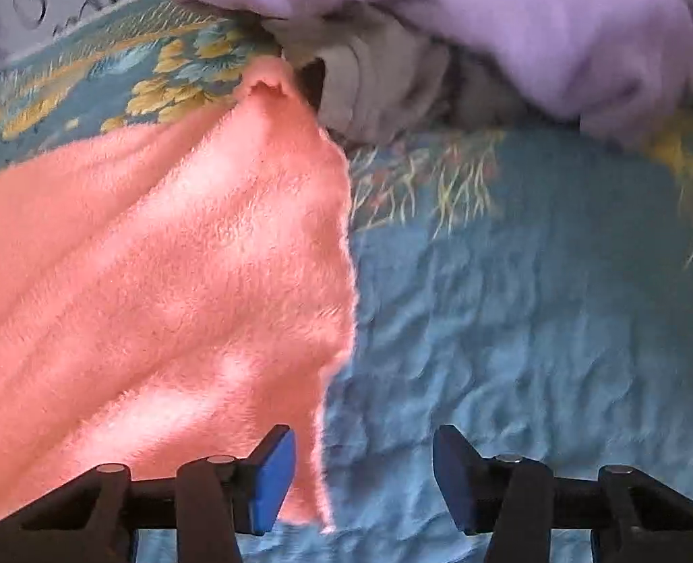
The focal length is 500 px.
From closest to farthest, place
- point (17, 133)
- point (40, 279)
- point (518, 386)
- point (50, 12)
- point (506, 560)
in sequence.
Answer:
point (506, 560)
point (518, 386)
point (40, 279)
point (17, 133)
point (50, 12)

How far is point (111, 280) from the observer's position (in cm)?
25.0

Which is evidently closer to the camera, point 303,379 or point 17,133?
point 303,379

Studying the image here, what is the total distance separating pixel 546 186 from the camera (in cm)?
25.3

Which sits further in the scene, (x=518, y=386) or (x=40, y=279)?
(x=40, y=279)

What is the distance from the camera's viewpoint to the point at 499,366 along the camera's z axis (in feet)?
0.648

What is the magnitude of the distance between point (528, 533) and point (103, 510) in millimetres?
68

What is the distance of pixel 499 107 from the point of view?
26.6 cm

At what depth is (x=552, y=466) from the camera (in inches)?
6.70

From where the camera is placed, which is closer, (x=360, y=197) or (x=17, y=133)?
(x=360, y=197)

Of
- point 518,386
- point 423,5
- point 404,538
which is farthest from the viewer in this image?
point 423,5

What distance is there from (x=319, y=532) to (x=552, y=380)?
0.111 m

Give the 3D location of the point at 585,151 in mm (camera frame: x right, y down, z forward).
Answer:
(140, -79, 266)

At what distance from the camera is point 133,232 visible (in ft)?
0.884

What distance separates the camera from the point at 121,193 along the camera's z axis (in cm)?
29.8

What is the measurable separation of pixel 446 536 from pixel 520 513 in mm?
109

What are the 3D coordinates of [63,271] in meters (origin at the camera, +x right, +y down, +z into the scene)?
(-0.167, -0.009, 0.263)

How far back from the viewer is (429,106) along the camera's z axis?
256 millimetres

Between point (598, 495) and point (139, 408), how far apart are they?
0.598 ft

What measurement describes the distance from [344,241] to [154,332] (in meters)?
0.101

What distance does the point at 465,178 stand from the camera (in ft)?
0.864

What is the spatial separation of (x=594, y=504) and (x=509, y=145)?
0.238 m

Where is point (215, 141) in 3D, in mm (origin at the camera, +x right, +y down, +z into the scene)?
(-77, -83, 282)
